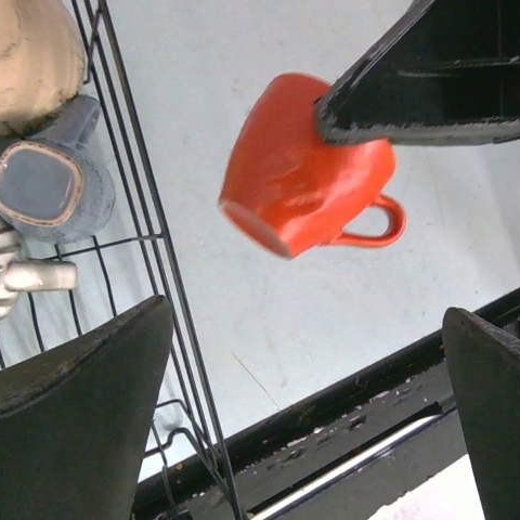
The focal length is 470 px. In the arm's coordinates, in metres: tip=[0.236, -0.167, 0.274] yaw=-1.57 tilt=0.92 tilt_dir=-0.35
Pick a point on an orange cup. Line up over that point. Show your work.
Orange cup: at (303, 183)
Spot straight below the gripper: (180, 272)
Gap right in the picture ≈ 0.006 m
Gap up in the picture ≈ 0.046 m
Picture right, in the arm's axes = (cos(yaw), sin(yaw)) = (cos(-1.57), sin(-1.57)) = (0.001, -1.000)
Picture up, in the arm's axes = (-sin(yaw), cos(yaw)) = (1.000, 0.001)
Move = gap right * picture right + gap up * picture up = 0.006 * (0.001, -1.000) + 0.046 * (1.000, 0.001) = (0.046, -0.006) m
Goal = tip + move = (0.236, -0.167) + (0.046, -0.006) = (0.282, -0.173) m
Length of the move = sqrt(0.046^2 + (-0.006)^2) = 0.046 m
Lined up already (within 0.02 m)? 0.046 >= 0.02, so no
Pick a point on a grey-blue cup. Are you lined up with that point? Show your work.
Grey-blue cup: at (51, 184)
Spot straight below the gripper: (180, 272)
Gap right in the picture ≈ -0.085 m
Gap up in the picture ≈ 0.057 m
Picture right, in the arm's axes = (cos(yaw), sin(yaw)) = (cos(-1.57), sin(-1.57)) = (0.001, -1.000)
Picture up, in the arm's axes = (-sin(yaw), cos(yaw)) = (1.000, 0.001)
Move = gap right * picture right + gap up * picture up = -0.085 * (0.001, -1.000) + 0.057 * (1.000, 0.001) = (0.057, 0.085) m
Goal = tip + move = (0.236, -0.167) + (0.057, 0.085) = (0.293, -0.082) m
Length of the move = sqrt(0.057^2 + 0.085^2) = 0.102 m
Lined up (within 0.02 m)? 0.102 >= 0.02, so no
